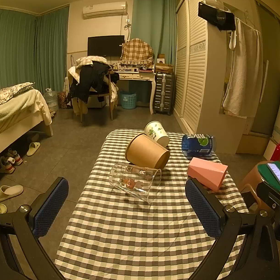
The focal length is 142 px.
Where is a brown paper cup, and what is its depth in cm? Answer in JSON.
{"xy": [147, 152], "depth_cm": 33.2}
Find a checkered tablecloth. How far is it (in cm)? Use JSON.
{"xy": [132, 234], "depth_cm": 20.7}
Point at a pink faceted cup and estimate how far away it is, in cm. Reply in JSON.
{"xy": [208, 173], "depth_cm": 28.3}
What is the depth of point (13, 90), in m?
0.92
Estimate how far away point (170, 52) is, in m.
2.22
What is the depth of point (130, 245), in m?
0.19
